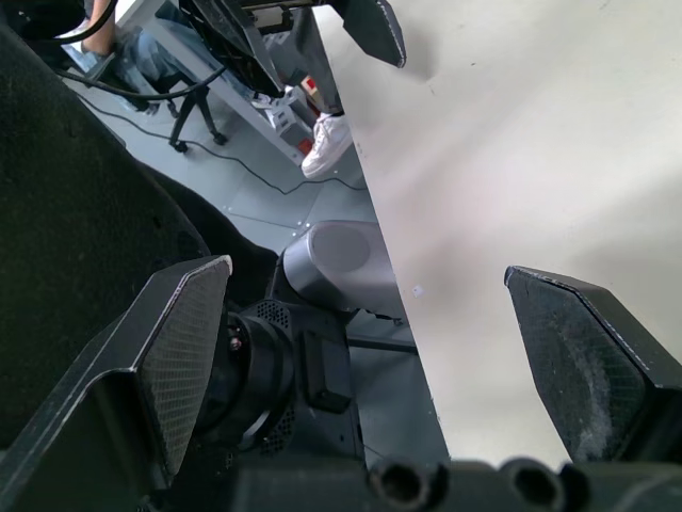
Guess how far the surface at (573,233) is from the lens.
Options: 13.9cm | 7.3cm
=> 13.9cm
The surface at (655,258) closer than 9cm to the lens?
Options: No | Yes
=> No
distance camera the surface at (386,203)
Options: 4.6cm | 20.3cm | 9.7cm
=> 20.3cm
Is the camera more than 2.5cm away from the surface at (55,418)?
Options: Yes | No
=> Yes
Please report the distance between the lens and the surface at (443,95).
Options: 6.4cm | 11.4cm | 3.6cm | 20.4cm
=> 20.4cm
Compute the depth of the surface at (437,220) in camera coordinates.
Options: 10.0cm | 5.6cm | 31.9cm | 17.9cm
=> 17.9cm
